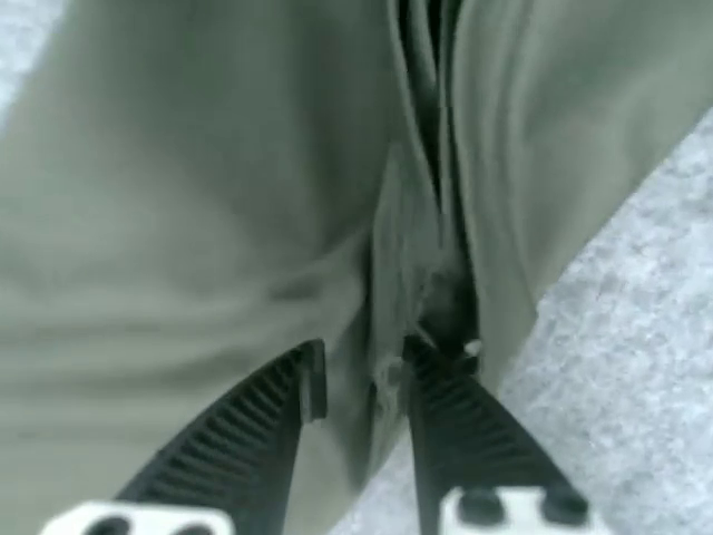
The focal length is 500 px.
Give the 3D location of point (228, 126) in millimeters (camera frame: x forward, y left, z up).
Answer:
(125, 31, 35)

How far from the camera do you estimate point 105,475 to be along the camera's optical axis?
0.16 meters

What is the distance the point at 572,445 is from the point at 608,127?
0.355 feet

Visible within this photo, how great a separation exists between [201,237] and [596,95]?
10.5 centimetres

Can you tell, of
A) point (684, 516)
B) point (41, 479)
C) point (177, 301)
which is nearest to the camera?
point (177, 301)

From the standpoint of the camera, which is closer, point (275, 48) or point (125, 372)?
point (275, 48)

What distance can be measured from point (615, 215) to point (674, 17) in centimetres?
5.2

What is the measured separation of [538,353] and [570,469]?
0.05 metres

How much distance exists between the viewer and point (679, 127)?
125 millimetres

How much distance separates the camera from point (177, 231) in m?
0.13

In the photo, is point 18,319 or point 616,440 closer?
point 18,319

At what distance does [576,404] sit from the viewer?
167 mm

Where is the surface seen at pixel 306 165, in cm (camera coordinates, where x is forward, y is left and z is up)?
(12.9, 1.2, 2.6)

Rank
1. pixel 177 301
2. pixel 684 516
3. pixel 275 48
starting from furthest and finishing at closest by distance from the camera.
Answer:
pixel 684 516 → pixel 177 301 → pixel 275 48

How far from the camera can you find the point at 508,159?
0.414 ft

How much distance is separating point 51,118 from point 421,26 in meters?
0.09

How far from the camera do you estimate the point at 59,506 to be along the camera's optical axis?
166 millimetres

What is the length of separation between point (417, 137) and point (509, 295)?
49 mm

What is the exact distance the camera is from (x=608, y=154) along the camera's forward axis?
0.409ft

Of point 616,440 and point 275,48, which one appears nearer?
point 275,48

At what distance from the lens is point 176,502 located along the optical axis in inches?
3.12

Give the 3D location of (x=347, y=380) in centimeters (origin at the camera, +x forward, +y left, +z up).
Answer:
(14.5, 0.2, -3.2)

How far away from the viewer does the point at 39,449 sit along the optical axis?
15.8 centimetres
